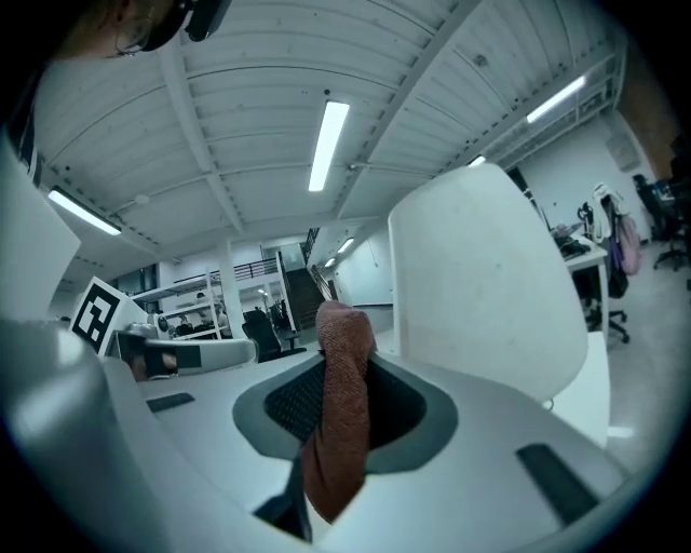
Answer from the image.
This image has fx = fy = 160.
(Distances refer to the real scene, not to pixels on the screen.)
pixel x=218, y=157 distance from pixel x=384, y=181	2.77 meters
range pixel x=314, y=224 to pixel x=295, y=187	1.05 meters
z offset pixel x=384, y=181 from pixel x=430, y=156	0.57 meters
